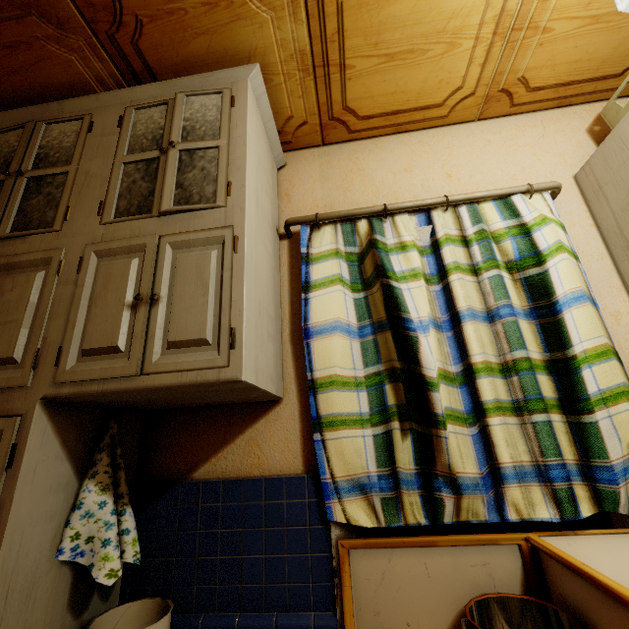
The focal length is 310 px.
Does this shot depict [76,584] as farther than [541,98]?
No

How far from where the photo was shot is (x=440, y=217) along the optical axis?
4.71 ft

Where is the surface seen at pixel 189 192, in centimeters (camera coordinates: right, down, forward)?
(-44, -43, 112)

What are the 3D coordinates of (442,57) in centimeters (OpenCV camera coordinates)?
(57, -115, 140)

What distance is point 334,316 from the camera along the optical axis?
1.33m

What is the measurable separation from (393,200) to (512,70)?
2.55ft

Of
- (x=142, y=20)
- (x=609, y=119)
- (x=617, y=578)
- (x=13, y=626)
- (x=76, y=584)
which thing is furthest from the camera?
(x=609, y=119)

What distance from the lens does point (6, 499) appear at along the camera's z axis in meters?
0.82

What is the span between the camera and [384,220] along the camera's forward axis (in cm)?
148

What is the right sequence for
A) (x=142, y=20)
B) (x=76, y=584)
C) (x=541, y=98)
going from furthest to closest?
(x=541, y=98) → (x=142, y=20) → (x=76, y=584)

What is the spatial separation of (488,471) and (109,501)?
49.9 inches

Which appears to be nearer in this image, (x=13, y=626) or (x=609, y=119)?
(x=13, y=626)

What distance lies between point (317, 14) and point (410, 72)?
0.49 metres

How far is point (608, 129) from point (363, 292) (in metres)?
1.51

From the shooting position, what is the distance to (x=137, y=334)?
93 centimetres

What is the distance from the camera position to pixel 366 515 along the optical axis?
3.52ft

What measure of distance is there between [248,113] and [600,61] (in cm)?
165

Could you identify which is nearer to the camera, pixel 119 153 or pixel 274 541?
pixel 274 541

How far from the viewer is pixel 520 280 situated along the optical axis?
1.32 metres

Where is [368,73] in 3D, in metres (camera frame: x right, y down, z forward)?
(0.25, -1.11, 1.44)

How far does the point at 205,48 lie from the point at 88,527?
5.98ft

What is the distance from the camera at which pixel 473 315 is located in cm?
125

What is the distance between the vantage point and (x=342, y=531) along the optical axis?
1.10 m
